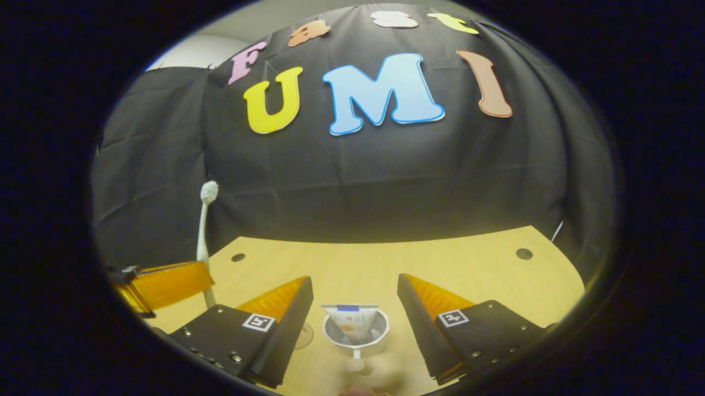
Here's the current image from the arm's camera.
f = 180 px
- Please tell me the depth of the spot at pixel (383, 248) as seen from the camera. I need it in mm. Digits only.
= 456
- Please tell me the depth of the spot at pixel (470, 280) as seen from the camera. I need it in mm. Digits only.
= 263
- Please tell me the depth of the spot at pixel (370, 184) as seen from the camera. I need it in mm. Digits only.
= 520
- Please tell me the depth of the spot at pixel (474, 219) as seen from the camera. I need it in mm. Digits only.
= 451
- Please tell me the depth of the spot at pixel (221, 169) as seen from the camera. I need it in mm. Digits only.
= 661
